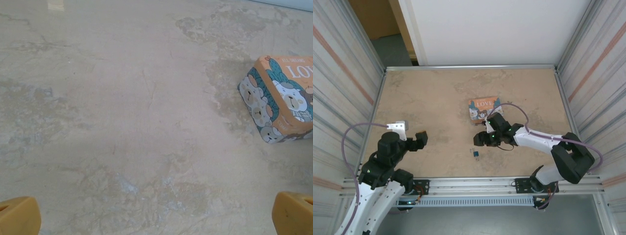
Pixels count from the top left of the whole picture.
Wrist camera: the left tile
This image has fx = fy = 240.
TCP lateral offset to the tin at (x=295, y=98) (metres)	0.209 to the right
the tin at (x=295, y=98) forward offset from the jaw tips along the gripper's axis (metres)	0.255
